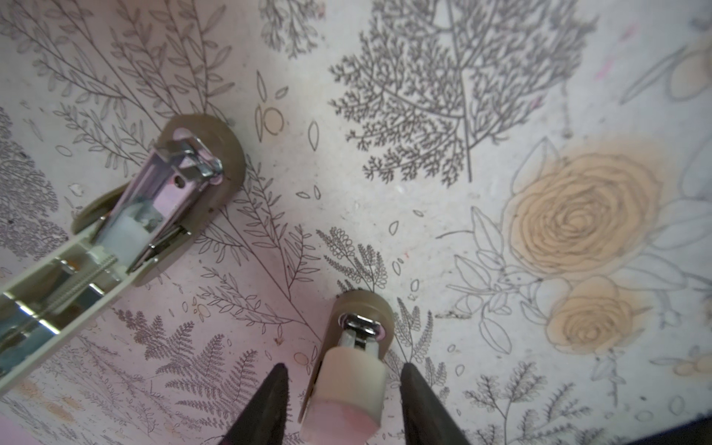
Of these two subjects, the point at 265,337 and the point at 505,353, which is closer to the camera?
the point at 505,353

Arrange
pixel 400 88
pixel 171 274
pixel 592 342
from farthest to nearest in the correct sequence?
pixel 171 274
pixel 592 342
pixel 400 88

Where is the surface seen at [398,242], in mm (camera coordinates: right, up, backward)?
(19, -3, -92)

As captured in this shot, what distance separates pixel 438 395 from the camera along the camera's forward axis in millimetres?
123

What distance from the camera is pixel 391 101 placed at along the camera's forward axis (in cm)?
7.3

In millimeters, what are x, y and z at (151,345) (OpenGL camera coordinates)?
(-121, -65, -155)

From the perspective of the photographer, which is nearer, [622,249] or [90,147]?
[622,249]

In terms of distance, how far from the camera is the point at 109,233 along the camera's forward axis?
86mm

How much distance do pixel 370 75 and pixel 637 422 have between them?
16.9 centimetres

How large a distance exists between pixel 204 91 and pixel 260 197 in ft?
0.120

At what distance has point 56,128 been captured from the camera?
0.327 ft

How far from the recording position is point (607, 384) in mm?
100

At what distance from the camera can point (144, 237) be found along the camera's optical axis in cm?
8.7

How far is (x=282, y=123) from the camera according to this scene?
0.082 m

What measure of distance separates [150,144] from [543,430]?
209 millimetres

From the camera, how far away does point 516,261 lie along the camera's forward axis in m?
0.086

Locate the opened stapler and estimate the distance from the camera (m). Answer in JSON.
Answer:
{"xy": [154, 215], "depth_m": 0.084}

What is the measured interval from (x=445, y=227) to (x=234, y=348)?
12.6cm
